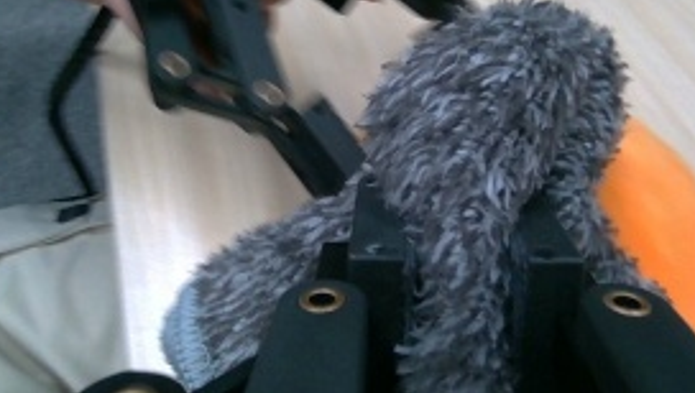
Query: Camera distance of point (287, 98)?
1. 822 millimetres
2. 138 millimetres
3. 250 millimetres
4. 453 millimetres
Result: 2.
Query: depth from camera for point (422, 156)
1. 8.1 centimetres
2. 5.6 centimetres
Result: 1.
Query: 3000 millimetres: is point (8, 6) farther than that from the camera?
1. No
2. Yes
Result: 1.
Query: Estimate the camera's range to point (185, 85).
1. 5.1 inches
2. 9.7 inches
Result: 1.
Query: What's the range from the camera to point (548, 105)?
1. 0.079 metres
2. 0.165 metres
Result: 1.
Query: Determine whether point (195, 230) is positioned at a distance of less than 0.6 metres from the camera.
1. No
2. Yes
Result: 2.
